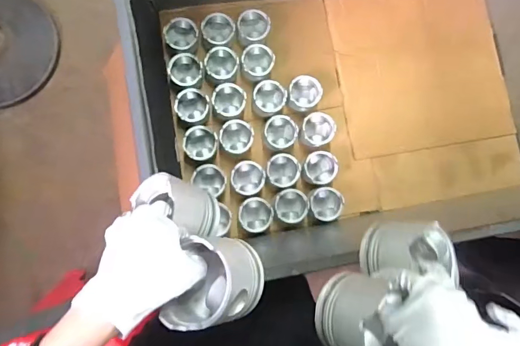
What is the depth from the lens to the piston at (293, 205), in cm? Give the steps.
Opposite edges: (290, 188), (290, 226)
Real size parallel to the image plane ≈ 11.2 cm
Apparent size = 226 - 188 = 38 px
Focal length ≈ 400 px
Depth = focal length · real size / apparent size = 400 · 11.2 / 38 = 117.9 cm
